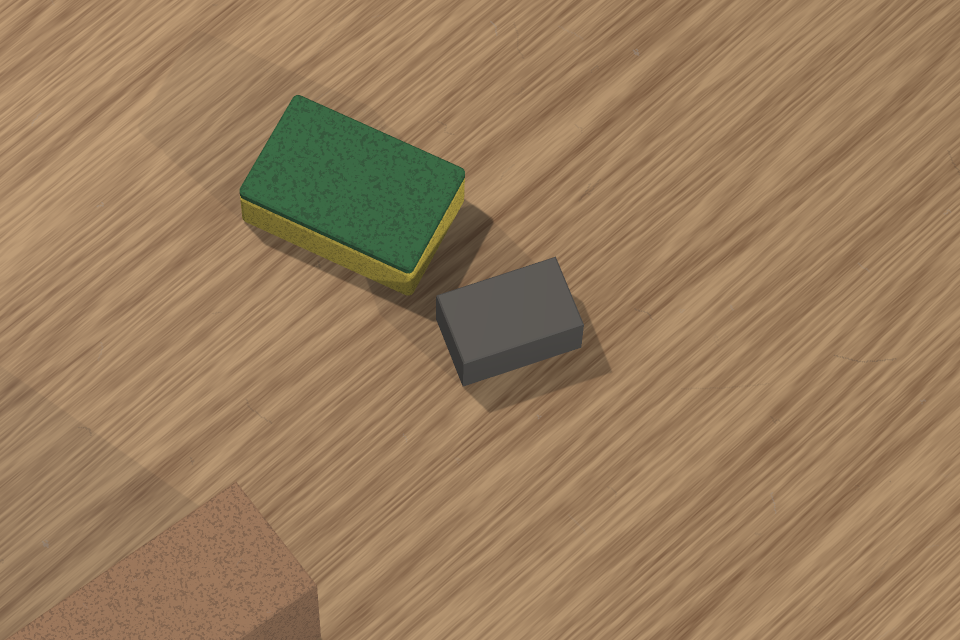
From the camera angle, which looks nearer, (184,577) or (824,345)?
(184,577)

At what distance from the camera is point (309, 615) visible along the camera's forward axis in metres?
1.43

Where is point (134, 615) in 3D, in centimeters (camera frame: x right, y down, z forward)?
(-14.6, 12.5, 139.7)

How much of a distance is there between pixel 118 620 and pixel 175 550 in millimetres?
39

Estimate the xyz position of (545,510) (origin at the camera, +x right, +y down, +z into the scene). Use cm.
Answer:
(3.0, 8.6, 149.4)

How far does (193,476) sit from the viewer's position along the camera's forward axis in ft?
4.91

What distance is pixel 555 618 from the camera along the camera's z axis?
147.3 centimetres

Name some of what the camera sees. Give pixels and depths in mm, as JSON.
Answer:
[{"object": "sponge", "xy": [352, 194], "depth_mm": 1522}]

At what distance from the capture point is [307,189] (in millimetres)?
1523

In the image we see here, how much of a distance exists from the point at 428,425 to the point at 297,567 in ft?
0.42

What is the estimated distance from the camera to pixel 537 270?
1512mm

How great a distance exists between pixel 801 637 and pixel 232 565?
0.26m

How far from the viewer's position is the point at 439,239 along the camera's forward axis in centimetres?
153.8

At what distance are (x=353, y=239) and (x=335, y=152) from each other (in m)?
0.04

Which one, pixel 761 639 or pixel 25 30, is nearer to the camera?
pixel 761 639

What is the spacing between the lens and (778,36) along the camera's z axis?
1.60 meters

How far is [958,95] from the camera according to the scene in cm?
158.5
